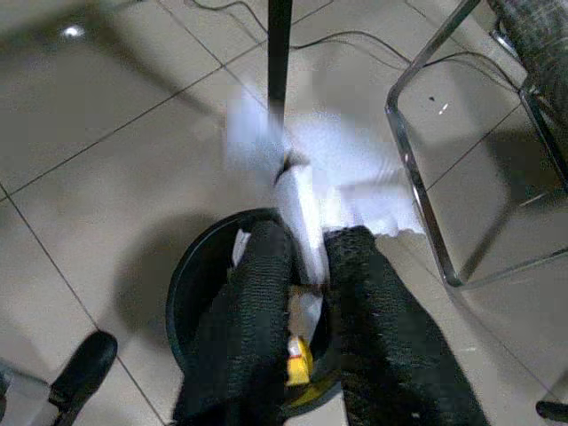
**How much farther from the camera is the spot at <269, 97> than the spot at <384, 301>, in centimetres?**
about 53.5 centimetres

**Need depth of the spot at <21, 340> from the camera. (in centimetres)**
about 59.8 centimetres

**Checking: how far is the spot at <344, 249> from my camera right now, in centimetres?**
about 7.9 centimetres

